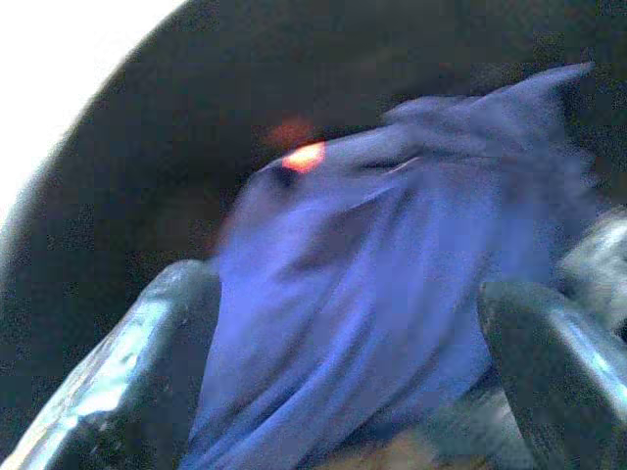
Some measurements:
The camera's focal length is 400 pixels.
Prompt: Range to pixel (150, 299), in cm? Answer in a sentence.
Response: In camera coordinates, pixel (150, 299) has a depth of 7.3 centimeters.

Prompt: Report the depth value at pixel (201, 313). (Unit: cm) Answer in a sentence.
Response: The camera is separated from pixel (201, 313) by 8.1 centimeters.

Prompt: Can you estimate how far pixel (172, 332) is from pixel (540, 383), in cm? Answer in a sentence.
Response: A string stretched from pixel (540, 383) to pixel (172, 332) would measure 6.9 centimeters.

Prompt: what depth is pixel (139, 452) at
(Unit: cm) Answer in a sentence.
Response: The distance from the camera to pixel (139, 452) is 5.9 centimeters.

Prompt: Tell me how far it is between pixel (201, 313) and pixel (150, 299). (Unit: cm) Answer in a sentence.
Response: The segment joining pixel (201, 313) and pixel (150, 299) has a length of 1.2 centimeters.

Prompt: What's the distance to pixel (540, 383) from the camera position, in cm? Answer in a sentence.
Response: Looking through the camera, pixel (540, 383) is about 7.6 centimeters away.

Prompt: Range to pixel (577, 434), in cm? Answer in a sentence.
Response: The image puts pixel (577, 434) at a depth of 6.6 centimeters.

